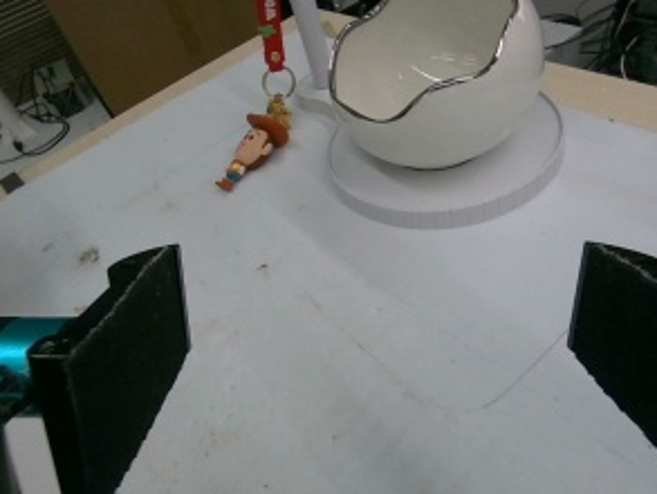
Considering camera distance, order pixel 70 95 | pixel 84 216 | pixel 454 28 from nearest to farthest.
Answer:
pixel 454 28 → pixel 84 216 → pixel 70 95

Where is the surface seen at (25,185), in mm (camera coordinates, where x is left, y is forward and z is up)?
(309, 494, 63)

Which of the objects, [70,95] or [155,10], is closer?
[155,10]

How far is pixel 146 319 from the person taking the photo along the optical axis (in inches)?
3.25

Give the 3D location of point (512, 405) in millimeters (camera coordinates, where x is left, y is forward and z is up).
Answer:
(-83, 220, -72)

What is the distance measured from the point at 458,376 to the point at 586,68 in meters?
1.50

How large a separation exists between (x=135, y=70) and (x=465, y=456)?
1863 millimetres

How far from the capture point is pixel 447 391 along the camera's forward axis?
0.762ft

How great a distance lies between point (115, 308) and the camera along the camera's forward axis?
7.3 centimetres

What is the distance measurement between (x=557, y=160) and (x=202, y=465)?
0.898ft

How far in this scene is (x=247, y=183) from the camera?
1.294 feet

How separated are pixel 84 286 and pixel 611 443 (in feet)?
1.12

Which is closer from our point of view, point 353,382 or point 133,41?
point 353,382

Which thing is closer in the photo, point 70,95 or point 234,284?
point 234,284

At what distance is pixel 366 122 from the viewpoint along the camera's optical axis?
0.29 meters

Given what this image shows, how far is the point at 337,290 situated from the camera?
0.29 metres

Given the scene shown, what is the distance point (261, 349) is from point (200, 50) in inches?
71.04

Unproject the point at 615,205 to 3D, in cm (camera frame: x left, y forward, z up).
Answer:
(-16.8, 28.5, 2.4)

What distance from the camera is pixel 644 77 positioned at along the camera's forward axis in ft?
4.39

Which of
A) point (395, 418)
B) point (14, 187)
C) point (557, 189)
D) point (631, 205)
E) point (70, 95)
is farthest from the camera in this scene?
point (70, 95)

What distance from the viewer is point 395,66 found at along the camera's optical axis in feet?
1.17

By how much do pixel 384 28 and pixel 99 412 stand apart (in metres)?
0.34

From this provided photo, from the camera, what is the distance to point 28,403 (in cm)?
6.6
